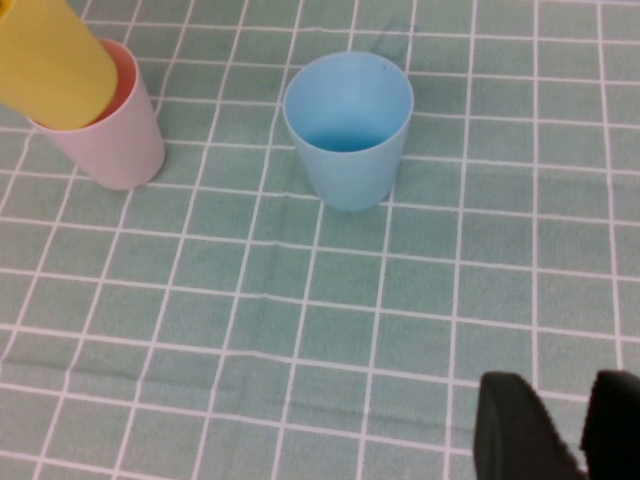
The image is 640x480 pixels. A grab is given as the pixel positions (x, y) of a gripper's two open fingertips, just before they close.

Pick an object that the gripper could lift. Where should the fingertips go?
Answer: [[279, 133], [420, 124]]

